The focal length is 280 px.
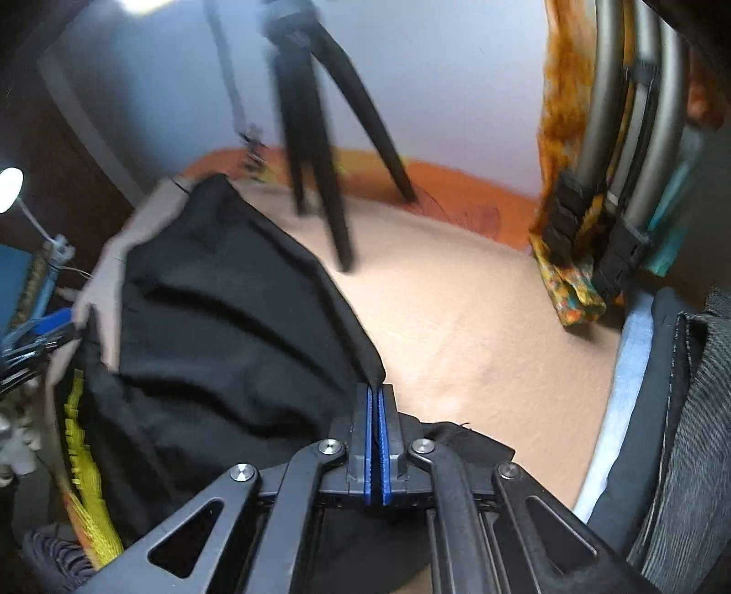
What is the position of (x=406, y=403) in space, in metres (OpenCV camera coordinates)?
(0.024, 0.055, 0.156)

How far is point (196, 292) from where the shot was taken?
211 millimetres

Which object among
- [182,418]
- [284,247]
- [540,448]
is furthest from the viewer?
[284,247]

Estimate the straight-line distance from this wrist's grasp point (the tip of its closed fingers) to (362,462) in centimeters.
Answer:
5.7

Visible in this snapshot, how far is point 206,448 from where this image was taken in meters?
0.150

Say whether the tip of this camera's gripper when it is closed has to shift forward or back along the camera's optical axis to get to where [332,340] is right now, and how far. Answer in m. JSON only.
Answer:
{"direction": "forward", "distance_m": 0.048}

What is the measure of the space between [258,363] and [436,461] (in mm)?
142

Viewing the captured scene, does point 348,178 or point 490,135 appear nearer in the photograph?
point 490,135

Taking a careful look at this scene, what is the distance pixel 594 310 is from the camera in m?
0.137

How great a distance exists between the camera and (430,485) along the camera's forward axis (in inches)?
2.50

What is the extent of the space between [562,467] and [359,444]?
13.9cm

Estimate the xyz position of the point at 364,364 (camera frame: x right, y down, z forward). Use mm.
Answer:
(-1, 32, 158)

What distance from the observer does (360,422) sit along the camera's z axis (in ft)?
0.301

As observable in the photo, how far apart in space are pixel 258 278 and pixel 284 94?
0.455 feet

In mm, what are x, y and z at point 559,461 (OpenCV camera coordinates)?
(117, 93, 121)

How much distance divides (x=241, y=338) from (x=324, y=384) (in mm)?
74

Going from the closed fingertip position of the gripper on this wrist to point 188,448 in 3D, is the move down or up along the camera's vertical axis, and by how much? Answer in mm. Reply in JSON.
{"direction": "down", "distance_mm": 61}

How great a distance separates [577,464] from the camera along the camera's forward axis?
117 mm

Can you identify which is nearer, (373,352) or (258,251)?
(373,352)

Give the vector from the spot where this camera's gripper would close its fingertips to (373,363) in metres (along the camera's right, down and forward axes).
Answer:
(0.003, -0.006, 0.029)

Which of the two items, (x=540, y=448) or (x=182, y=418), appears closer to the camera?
(x=540, y=448)

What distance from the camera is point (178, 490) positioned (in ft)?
0.449

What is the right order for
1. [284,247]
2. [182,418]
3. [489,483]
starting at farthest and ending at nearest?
[284,247], [182,418], [489,483]

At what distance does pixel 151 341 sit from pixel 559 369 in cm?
32.8

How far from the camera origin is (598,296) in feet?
0.445

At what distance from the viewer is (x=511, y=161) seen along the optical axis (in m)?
0.214

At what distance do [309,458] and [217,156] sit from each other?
48.1 centimetres
